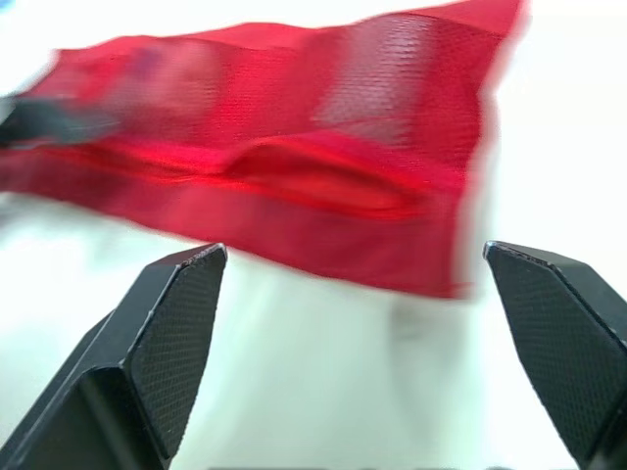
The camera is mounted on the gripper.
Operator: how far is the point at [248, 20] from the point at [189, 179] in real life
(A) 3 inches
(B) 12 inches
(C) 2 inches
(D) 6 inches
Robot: (D) 6 inches
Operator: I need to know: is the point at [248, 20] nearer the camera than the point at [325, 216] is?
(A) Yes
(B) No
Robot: (B) No
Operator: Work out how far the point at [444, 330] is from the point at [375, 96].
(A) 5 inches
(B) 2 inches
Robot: (A) 5 inches
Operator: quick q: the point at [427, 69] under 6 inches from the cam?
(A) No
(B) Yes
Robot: (A) No
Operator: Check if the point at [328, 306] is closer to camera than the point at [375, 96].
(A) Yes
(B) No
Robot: (A) Yes
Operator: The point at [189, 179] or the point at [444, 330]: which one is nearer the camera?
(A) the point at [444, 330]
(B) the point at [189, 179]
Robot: (A) the point at [444, 330]
